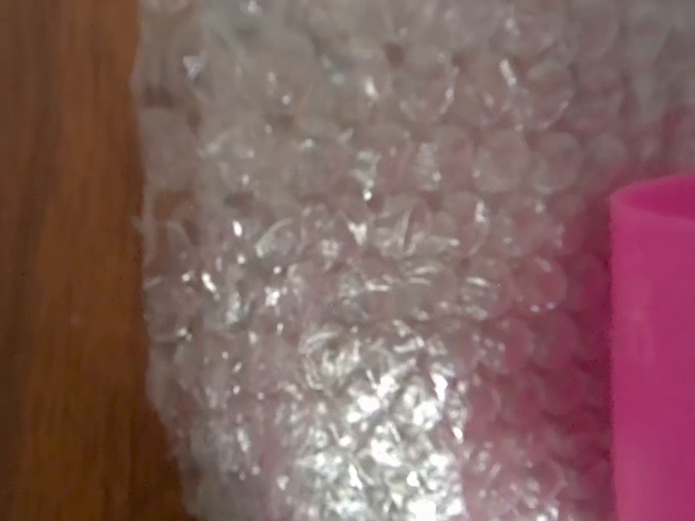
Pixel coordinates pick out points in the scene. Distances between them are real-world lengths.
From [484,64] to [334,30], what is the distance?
23 millimetres

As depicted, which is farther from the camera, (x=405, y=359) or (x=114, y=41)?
(x=405, y=359)

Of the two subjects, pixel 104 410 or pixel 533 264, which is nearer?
pixel 104 410

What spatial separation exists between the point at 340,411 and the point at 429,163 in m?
0.040

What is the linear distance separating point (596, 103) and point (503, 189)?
0.062 feet

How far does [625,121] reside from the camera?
0.304 ft

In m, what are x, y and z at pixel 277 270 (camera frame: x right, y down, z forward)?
(-0.011, 0.002, 0.080)

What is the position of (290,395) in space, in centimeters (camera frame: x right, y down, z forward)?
(-0.9, 2.0, 8.4)

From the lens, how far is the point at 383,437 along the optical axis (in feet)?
0.305

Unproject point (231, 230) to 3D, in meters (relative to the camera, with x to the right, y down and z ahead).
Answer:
(-0.017, -0.004, 0.075)

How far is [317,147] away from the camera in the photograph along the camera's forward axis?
0.078 m

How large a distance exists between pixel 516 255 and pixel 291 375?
0.041 metres

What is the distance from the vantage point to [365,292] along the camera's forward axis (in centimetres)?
8.7

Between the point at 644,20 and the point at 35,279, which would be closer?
the point at 35,279

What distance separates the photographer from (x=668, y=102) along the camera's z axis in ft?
0.310

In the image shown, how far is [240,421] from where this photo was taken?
0.081 meters

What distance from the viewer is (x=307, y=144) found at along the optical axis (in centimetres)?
7.7

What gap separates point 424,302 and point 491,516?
0.044m

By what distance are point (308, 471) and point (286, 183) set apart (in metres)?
0.044

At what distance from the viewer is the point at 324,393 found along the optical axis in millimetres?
87

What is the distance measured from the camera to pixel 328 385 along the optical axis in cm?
8.7
